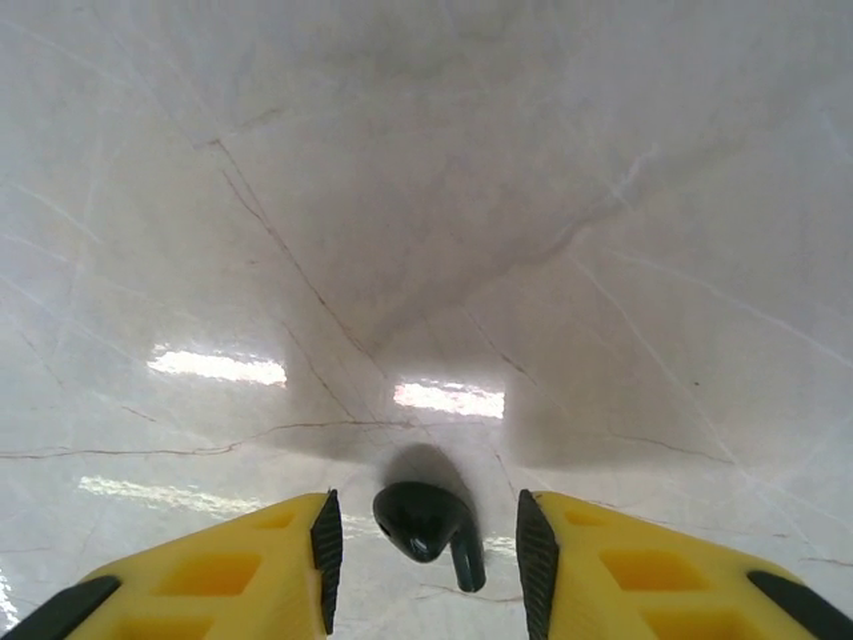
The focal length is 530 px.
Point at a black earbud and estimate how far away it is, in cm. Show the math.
Pixel: (421, 516)
Endpoints: (417, 560), (457, 497)
Apparent size = sqrt((457 - 417)^2 + (560 - 497)^2) = 75 px
True size ≈ 1.4 cm
Depth = focal length * true size / apparent size = 530 * 1.4 / 75 = 9.9 cm
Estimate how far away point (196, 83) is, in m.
0.07
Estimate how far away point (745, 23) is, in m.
0.07
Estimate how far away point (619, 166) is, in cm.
7.7
